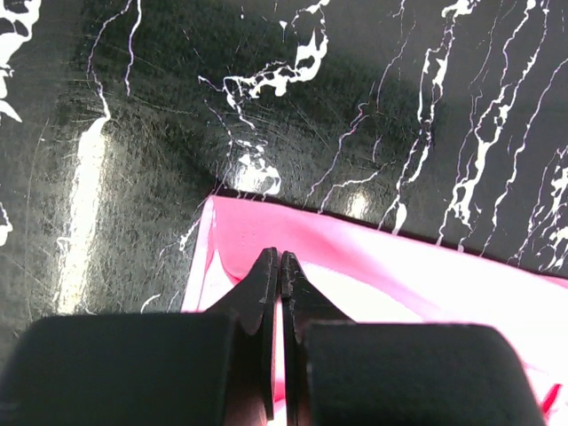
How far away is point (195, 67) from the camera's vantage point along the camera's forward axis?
0.579 feet

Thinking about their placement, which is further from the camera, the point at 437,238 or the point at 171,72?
the point at 437,238

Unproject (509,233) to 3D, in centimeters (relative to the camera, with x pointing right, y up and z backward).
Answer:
(18.7, -1.5, -28.6)

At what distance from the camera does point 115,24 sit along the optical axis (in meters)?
0.161

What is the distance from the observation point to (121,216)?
0.186m

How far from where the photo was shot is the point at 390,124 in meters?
0.221

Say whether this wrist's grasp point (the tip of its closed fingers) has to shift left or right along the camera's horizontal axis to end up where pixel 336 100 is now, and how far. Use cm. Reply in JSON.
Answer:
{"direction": "right", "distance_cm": 3.2}

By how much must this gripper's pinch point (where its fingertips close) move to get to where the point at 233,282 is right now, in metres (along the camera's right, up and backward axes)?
(-0.030, -0.022, -0.065)

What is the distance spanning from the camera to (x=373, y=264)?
0.806 ft

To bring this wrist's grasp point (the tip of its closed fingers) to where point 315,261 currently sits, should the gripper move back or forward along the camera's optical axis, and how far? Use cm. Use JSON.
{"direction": "forward", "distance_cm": 8.1}

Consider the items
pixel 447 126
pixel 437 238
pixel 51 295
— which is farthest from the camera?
pixel 437 238

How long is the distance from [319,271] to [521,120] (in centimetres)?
18.8

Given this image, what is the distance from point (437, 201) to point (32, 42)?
0.253 metres

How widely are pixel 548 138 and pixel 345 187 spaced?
178 mm

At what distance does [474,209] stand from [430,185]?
0.160ft

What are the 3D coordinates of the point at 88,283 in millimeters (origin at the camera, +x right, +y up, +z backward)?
(-110, -38, -191)

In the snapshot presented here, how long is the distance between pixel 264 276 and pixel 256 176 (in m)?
0.102

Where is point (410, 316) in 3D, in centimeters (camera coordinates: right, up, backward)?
(9.9, -7.9, -27.3)

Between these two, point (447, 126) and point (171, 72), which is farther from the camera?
point (447, 126)

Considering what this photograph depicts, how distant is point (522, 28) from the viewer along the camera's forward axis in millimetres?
231

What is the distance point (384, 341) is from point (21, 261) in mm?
206

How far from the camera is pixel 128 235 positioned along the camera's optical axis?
0.191m

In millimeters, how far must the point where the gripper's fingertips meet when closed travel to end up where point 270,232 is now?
66

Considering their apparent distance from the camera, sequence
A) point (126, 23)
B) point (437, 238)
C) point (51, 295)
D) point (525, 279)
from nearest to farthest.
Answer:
1. point (126, 23)
2. point (51, 295)
3. point (437, 238)
4. point (525, 279)

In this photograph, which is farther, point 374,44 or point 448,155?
point 448,155

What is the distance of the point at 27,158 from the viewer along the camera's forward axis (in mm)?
165

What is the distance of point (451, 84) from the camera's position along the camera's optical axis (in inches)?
8.92
